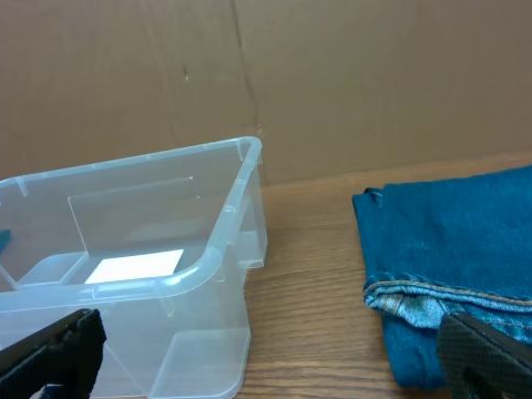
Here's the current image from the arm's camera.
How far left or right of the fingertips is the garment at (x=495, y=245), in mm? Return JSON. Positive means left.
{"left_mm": -196}

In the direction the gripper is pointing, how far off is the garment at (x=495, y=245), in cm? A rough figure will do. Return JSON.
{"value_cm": 20}

